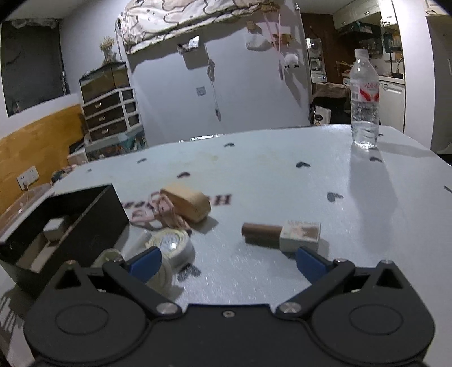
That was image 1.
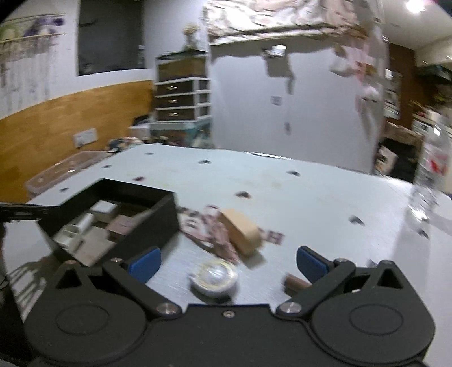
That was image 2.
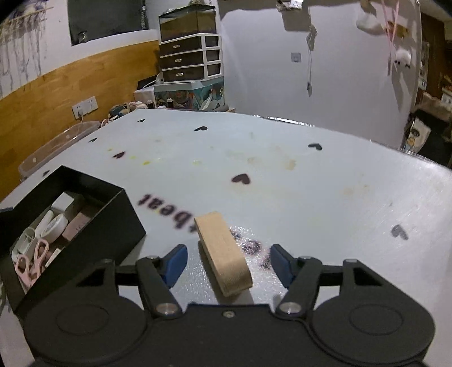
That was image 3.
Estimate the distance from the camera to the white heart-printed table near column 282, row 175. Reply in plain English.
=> Looks like 12.1 inches.
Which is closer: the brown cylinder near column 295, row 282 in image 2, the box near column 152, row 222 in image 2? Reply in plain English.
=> That would be the brown cylinder.
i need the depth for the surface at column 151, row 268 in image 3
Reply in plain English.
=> Its depth is about 3.2 inches.
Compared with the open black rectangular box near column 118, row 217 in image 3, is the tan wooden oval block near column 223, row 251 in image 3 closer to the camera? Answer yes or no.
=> Yes.
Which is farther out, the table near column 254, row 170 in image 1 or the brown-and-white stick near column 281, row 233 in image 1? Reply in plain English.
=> The table is the more distant one.
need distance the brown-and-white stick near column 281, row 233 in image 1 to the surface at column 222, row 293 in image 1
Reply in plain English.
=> ~3.2 inches
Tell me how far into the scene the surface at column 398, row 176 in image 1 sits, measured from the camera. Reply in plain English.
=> About 11.0 inches from the camera.
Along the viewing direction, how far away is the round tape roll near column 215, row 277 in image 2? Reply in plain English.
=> Around 9.2 inches.
